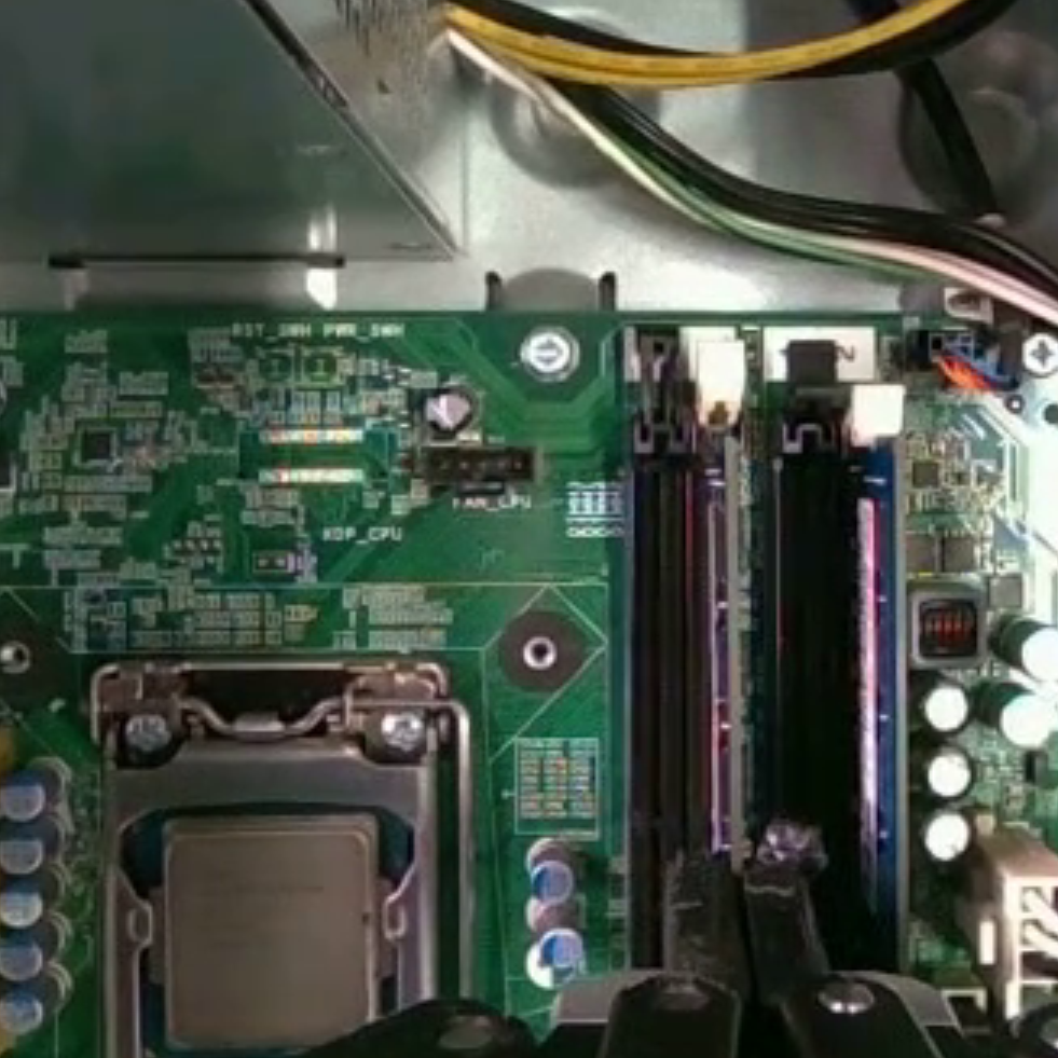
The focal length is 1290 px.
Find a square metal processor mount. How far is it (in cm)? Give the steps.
Pixel: (266, 904)
Edge pixels: (160, 933), (380, 933)
Apparent size = 380 − 160 = 220 px
True size ≈ 3.0 cm
Depth = focal length × true size ÷ apparent size = 1290 × 3.0 ÷ 220 = 17.6 cm
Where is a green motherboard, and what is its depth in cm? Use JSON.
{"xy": [147, 700], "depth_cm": 18.1}
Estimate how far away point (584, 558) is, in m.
0.19
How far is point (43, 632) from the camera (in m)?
0.18
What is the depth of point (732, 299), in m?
0.20
